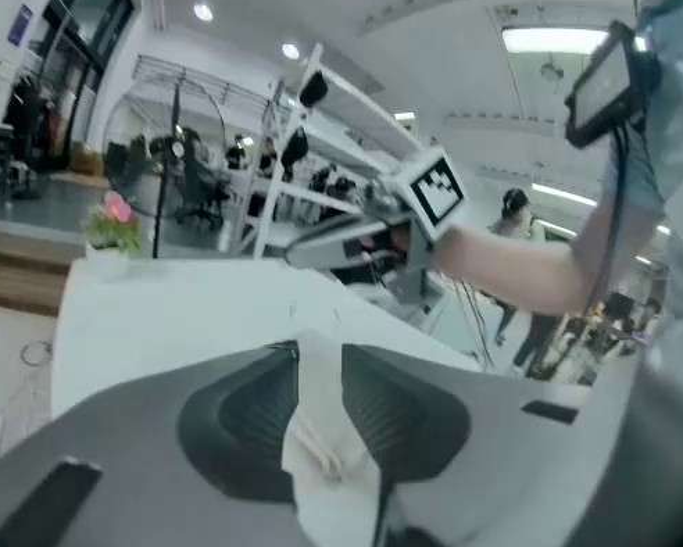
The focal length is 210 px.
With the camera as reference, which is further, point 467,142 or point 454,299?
point 467,142

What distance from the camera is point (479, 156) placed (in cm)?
330.6

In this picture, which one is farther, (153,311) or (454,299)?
(454,299)

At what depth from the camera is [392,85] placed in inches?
77.34

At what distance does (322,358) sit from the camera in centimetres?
36.3

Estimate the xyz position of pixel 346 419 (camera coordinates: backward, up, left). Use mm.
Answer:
(-261, -198, -10)

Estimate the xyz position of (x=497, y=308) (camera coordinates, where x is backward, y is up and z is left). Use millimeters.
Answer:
(-1629, -334, -1345)

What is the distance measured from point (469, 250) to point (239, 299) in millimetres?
432

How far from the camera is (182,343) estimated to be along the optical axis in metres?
0.258

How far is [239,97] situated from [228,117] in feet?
2.395

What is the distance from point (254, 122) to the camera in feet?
16.982

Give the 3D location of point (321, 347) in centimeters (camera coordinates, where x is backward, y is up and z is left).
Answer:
(-38.9, -14.1, 3.6)

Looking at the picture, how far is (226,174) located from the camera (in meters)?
2.082

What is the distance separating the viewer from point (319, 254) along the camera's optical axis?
197 millimetres

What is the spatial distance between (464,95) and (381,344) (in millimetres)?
3172

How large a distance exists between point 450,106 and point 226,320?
140.80 inches

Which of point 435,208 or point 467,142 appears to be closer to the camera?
point 435,208

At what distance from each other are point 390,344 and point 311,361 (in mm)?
211

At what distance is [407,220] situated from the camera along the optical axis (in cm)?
18.2

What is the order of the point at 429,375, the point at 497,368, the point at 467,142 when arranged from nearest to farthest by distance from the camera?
the point at 429,375 < the point at 497,368 < the point at 467,142

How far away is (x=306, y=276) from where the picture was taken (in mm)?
697

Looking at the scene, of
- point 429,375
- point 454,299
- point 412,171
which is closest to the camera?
point 429,375

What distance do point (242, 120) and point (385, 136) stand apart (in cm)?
570.0
